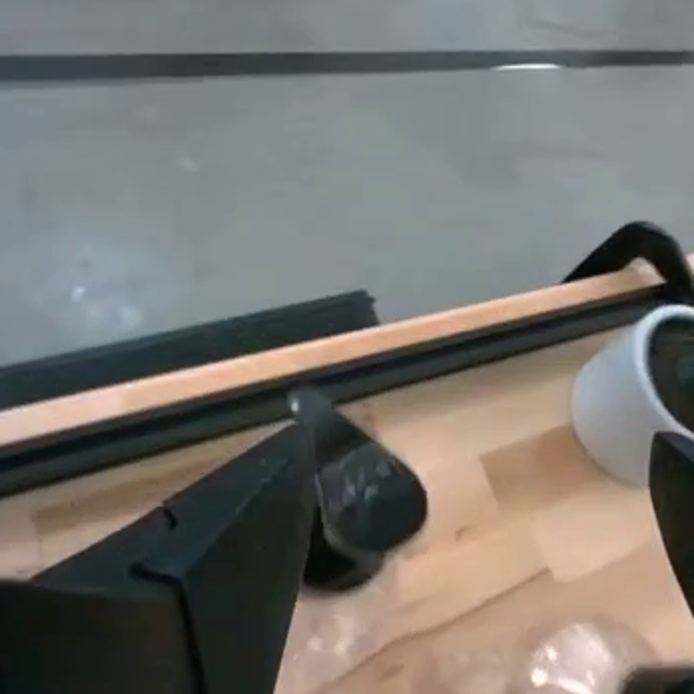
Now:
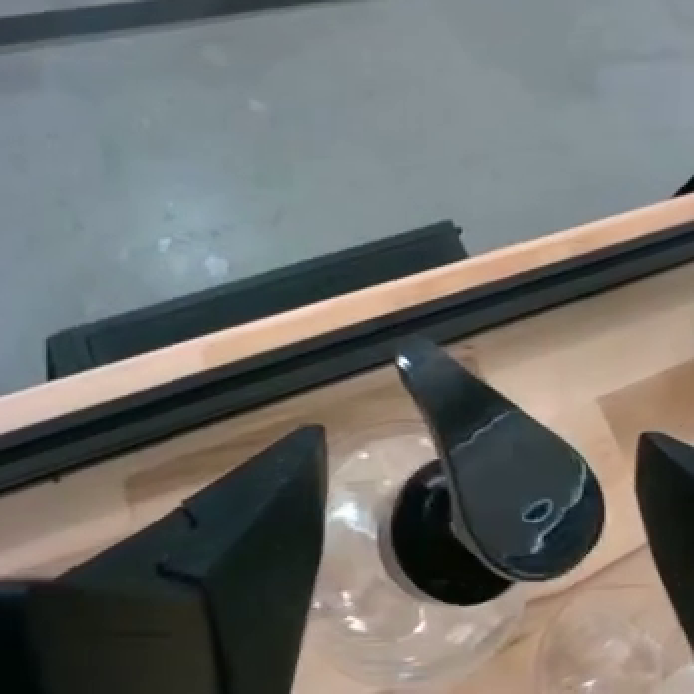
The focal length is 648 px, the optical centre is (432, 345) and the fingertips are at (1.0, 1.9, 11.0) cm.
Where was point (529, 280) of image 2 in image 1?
[429, 348]
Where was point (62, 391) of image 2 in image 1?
out of view
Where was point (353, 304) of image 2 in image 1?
[270, 360]
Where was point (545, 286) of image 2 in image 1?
[442, 354]
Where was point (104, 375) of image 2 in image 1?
[28, 416]
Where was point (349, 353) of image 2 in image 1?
[262, 405]
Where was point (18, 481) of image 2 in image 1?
out of view
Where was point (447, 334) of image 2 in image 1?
[350, 392]
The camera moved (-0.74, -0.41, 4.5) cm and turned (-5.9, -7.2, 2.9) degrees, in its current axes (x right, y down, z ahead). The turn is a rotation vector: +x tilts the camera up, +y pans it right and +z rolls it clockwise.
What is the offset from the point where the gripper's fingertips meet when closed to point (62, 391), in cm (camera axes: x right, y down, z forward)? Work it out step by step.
Match in image 1: out of view, so can't triangulate
Depth by eye ≈ 27.4 cm
Right of the camera ≈ -15.8 cm
Down from the camera ≈ 2.0 cm
Offset = (right, down, depth) - fingertips = (-15.8, 2.0, 27.4) - (1.0, 1.9, 11.0) = (-16.8, 0.1, 16.4) cm
Between the fingers? no
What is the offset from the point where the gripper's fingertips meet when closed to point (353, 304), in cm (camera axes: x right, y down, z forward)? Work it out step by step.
Match in image 1: (270, 360)
Lens distortion: small
Corrected for the turn = (270, 360) rotated by (5.9, 7.2, -2.9) degrees = (353, 300)
Parallax in y = 300 - 304 = -4 px, too small to triangulate
Depth by eye ≈ 31.9 cm
Right of the camera = (x - centre x) · depth / focal length = (353 - 432) · 31.9 / 648 = -3.9 cm
Down from the camera = (y - centre y) · depth / focal length = (304 - 345) · 31.9 / 648 = -2.0 cm
Offset = (right, down, depth) - fingertips = (-3.9, -2.0, 31.9) - (1.0, 1.9, 11.0) = (-4.9, -3.9, 20.9) cm
Between the fingers? no
